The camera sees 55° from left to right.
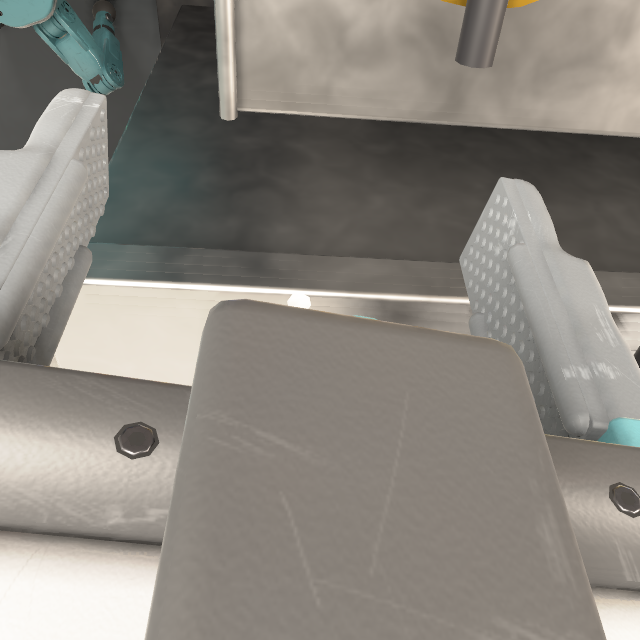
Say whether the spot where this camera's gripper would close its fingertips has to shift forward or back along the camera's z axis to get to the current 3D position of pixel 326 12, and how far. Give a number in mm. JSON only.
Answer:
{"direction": "forward", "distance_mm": 338}

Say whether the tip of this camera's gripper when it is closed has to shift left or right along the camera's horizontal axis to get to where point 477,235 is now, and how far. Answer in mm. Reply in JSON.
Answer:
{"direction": "right", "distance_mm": 46}

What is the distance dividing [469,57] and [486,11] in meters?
0.03

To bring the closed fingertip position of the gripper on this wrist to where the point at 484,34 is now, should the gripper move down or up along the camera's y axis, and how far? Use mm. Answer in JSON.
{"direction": "up", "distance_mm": 132}

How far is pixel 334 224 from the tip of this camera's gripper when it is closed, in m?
0.63

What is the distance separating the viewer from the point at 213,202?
796mm

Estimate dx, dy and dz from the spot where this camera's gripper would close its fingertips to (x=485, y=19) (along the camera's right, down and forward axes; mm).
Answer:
(100, -138, 195)

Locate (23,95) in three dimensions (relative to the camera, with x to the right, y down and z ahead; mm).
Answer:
(-700, -530, 1438)

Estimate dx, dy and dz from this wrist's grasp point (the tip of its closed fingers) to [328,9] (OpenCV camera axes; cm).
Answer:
(1.1, -21.6, 33.6)

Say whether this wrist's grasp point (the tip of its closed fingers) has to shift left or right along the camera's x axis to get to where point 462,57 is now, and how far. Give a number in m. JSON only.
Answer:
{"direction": "right", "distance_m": 0.090}

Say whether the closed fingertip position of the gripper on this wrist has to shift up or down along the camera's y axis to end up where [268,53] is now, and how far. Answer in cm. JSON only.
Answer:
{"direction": "up", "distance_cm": 19.2}

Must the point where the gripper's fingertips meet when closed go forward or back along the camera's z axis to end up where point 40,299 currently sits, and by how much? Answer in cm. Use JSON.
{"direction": "back", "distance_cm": 4.2}

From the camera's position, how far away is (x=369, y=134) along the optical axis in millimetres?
949

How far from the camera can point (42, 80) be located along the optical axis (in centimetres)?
141.2

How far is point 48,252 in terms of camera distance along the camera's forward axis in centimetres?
10.3

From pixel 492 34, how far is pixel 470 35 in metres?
0.01

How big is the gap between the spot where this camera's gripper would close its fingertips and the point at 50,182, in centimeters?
6.3

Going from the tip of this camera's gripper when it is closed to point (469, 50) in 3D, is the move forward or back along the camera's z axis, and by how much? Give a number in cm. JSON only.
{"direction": "forward", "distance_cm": 20.8}

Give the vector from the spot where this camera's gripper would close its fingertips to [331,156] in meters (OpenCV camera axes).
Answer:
(0.021, -0.206, 0.742)

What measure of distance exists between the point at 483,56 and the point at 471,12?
0.084 ft
